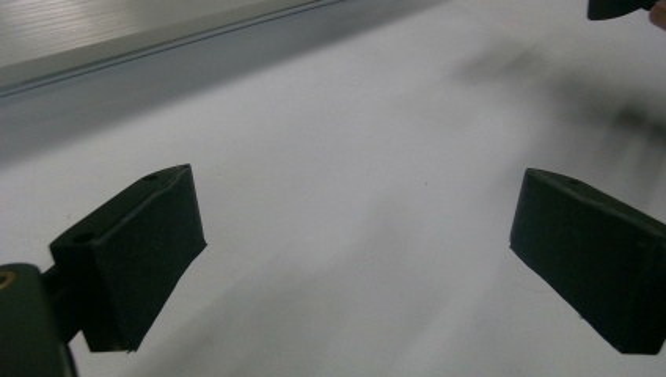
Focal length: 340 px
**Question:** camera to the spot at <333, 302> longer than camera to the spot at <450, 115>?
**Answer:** no

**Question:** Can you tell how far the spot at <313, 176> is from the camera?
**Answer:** approx. 16.7cm

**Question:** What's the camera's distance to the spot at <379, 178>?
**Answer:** approx. 17.4cm

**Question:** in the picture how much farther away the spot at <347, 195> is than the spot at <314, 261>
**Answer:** approx. 2.4cm

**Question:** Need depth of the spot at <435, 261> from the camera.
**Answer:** approx. 15.1cm

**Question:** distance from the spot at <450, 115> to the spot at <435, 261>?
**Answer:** approx. 10.7cm

